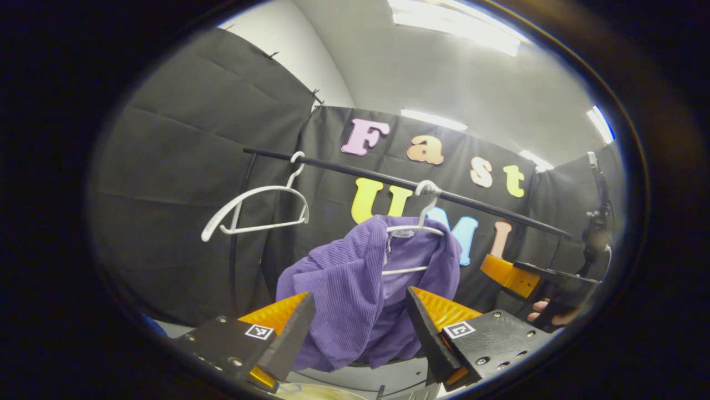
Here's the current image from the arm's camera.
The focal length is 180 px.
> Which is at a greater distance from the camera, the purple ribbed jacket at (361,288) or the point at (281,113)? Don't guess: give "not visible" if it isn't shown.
For the purple ribbed jacket at (361,288) versus the point at (281,113), the deeper object is the point at (281,113).
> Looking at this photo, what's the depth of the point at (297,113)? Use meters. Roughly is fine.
The point at (297,113) appears at a camera distance of 1.05 m.
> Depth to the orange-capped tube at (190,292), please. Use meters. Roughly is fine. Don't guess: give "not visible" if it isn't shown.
not visible
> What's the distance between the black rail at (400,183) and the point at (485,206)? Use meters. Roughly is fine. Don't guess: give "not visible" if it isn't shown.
The black rail at (400,183) and the point at (485,206) are 0.17 m apart.
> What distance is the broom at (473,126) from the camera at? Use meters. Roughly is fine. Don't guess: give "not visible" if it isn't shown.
not visible
